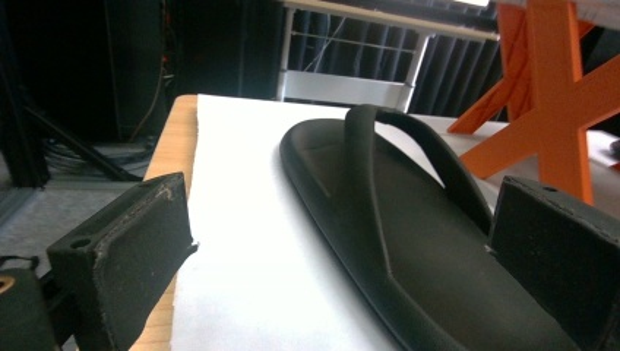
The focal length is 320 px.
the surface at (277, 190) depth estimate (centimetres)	25
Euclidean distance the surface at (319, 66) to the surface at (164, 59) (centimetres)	95
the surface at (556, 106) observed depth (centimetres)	23
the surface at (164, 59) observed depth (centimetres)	146
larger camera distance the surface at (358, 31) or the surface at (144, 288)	surface at (358, 31)
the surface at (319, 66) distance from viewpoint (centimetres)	204
